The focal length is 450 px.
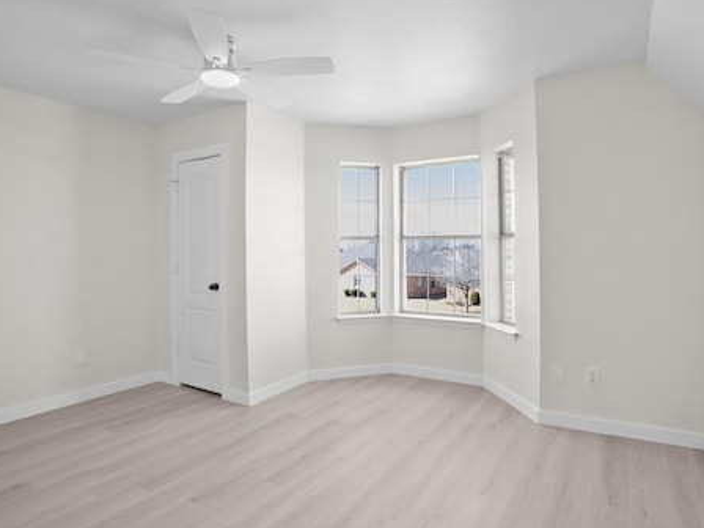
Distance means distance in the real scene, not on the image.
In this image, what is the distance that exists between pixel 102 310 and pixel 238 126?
80.6 inches

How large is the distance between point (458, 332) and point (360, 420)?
4.38 feet

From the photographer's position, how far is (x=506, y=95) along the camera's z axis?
3.44 m

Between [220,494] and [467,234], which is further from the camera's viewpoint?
[467,234]

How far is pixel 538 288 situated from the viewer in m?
3.10

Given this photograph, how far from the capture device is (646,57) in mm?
2623

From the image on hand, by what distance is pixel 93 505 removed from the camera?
2.39 m

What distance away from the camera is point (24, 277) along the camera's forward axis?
3.72 metres

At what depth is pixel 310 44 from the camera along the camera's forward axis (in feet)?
8.86

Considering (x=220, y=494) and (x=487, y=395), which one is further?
(x=487, y=395)

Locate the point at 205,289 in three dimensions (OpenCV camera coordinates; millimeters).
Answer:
(-1291, 233, 4127)

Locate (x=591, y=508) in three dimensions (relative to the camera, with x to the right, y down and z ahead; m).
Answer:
(1.19, 1.21, 2.09)

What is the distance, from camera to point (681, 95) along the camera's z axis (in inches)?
103

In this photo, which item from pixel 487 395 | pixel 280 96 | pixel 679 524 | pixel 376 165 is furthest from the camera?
pixel 376 165

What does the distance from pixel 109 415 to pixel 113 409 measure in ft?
0.48

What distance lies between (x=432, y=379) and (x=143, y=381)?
2761 mm

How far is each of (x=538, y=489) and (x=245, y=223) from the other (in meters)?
2.83

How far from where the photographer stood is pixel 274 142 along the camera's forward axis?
4.01 metres

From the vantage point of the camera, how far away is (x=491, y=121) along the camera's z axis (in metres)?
3.76

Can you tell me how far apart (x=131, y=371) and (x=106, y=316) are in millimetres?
571

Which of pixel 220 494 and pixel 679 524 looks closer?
pixel 679 524

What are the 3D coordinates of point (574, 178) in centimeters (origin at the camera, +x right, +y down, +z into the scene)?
(155, -59, 296)

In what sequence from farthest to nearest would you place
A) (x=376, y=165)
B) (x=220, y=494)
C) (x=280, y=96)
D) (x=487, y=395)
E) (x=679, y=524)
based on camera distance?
(x=376, y=165) > (x=487, y=395) > (x=280, y=96) > (x=220, y=494) > (x=679, y=524)
